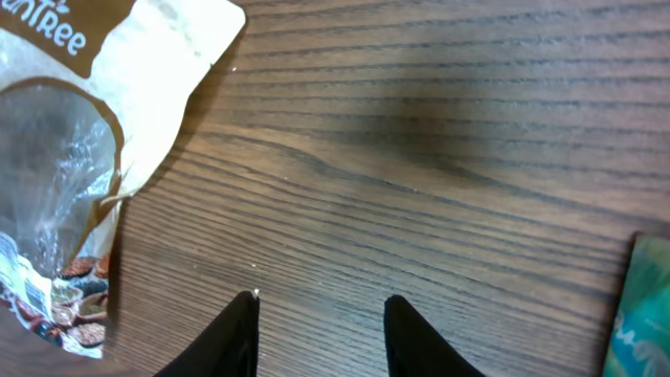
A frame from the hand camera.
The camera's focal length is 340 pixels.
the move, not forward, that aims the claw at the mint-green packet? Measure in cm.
Right: 10.5 centimeters / down: 2.8 centimeters

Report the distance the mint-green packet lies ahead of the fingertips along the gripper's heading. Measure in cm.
Approximately 1.1 centimeters

